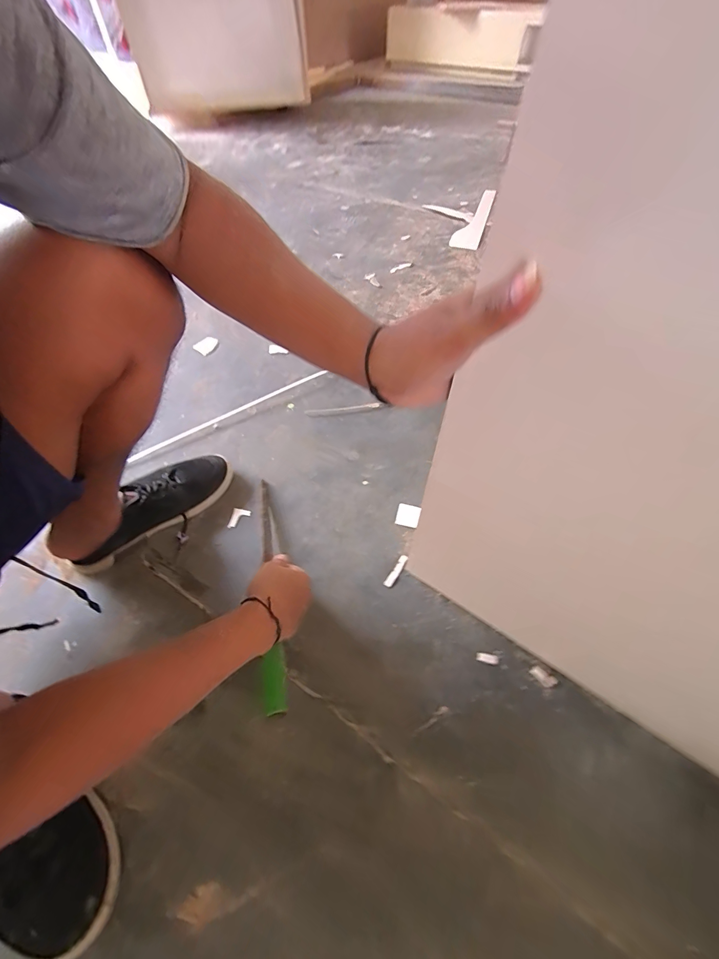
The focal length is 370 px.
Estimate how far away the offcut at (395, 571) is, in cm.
55.5
